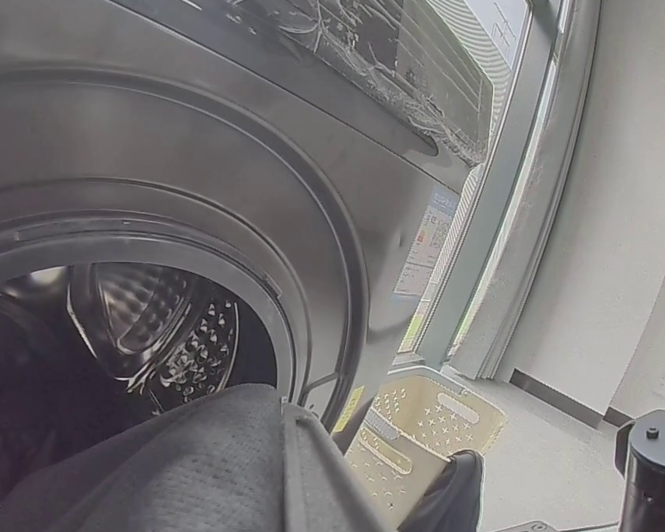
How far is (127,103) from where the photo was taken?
0.15 metres

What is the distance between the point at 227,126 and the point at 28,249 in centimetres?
11.3

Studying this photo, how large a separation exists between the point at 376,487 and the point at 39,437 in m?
0.55

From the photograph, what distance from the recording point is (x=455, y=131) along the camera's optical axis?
0.33 m

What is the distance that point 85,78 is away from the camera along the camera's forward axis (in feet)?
0.44

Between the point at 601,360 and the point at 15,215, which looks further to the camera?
the point at 601,360

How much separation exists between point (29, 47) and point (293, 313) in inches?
9.24

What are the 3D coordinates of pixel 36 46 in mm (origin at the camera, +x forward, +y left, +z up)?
(112, 111, 81)

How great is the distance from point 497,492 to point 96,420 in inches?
49.85

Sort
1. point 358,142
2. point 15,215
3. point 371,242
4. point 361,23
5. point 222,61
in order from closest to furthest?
point 15,215 < point 222,61 < point 361,23 < point 358,142 < point 371,242

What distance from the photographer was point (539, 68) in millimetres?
1878

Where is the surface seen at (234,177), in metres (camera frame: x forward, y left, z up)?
(0.213, 0.053, 0.048)

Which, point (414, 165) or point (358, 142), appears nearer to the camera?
point (358, 142)

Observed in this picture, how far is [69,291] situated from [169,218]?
331 mm

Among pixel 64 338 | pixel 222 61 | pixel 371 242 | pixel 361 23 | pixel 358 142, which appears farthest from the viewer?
pixel 64 338

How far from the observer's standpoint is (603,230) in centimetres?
198.2

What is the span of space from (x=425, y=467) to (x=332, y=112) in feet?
2.02

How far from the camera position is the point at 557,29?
1.88 meters

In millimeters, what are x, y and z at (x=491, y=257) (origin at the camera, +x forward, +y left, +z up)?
(2066, -818, 30)

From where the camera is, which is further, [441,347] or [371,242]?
[441,347]

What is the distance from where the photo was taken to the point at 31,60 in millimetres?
114

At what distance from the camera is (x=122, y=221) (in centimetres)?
17.5

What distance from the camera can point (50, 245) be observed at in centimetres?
15.1
